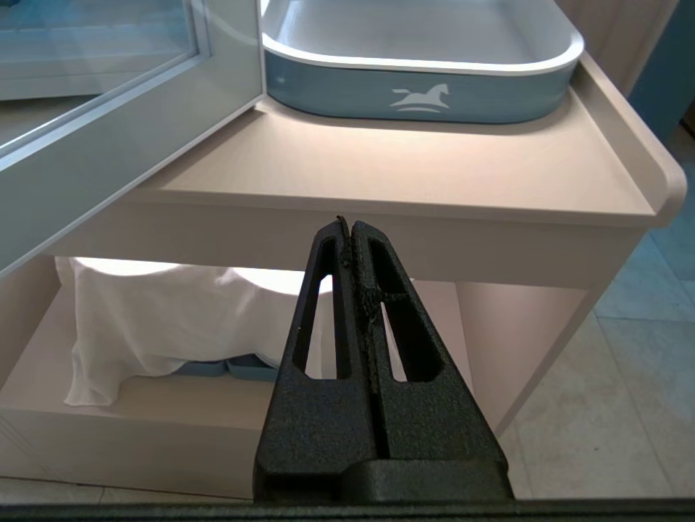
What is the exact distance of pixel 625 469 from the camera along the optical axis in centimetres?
117.7

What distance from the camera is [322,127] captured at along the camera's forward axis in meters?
0.461

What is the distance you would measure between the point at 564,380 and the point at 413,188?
112.1cm

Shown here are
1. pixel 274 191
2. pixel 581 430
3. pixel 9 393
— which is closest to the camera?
pixel 274 191

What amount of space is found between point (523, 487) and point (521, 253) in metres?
0.888

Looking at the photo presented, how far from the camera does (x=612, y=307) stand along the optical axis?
58.60 inches

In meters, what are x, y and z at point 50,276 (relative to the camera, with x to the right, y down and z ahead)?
(-0.584, 0.030, 0.880)

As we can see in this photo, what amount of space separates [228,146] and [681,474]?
133.4cm

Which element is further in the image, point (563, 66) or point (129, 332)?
point (129, 332)

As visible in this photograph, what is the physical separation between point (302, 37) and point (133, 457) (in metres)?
0.795

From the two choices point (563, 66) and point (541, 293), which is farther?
point (541, 293)

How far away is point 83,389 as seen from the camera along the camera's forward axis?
76.1cm

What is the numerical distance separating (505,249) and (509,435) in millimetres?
910

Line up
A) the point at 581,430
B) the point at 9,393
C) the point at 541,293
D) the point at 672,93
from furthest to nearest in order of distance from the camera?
1. the point at 672,93
2. the point at 581,430
3. the point at 9,393
4. the point at 541,293

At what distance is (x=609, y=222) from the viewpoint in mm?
406

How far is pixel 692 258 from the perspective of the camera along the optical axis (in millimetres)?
1647

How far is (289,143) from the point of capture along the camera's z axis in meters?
0.439

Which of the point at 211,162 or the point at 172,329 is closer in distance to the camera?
the point at 211,162

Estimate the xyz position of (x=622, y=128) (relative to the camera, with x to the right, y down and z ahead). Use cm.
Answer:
(25.0, -12.0, 44.7)

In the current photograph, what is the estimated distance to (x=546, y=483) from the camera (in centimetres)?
113.0

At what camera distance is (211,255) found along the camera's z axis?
17.45 inches

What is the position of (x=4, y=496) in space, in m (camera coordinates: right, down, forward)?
(-0.747, 0.514, 0.963)

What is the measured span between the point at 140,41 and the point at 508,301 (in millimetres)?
570
